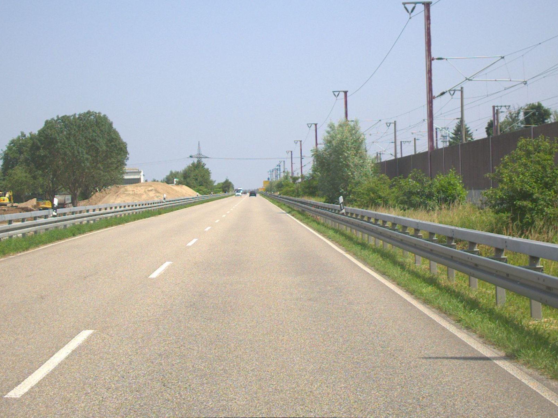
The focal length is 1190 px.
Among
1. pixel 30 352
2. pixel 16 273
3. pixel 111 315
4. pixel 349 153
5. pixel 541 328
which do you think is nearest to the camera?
pixel 30 352

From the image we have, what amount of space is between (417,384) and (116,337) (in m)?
3.91

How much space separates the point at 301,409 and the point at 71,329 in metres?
5.11

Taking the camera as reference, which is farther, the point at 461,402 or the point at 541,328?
the point at 541,328

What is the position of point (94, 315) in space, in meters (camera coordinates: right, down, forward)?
(-2.24, 1.28, 14.47)

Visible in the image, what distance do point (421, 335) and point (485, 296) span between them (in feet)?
15.0

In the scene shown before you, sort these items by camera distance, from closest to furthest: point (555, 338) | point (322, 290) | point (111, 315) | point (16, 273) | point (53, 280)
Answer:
point (555, 338)
point (111, 315)
point (322, 290)
point (53, 280)
point (16, 273)

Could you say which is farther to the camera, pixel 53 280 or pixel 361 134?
pixel 361 134

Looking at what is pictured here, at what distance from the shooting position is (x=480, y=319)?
1342 cm

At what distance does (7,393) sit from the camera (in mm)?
8889

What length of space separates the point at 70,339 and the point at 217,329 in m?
1.80

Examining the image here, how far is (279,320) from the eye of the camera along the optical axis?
14.1 meters

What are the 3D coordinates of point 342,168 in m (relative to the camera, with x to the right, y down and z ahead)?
(4.04, -2.60, 76.42)

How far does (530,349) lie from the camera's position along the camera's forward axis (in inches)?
426

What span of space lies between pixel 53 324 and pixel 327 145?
6460cm

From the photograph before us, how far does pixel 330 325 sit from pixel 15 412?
19.6 feet

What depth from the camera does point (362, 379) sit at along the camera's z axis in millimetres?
9714

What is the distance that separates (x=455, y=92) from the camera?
2656 inches

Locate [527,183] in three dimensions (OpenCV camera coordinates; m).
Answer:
(5.64, -0.58, 27.26)

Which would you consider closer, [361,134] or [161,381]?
[161,381]

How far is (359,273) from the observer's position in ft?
71.5

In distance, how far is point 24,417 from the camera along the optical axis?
8.00 meters

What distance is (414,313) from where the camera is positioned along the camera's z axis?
14958 mm
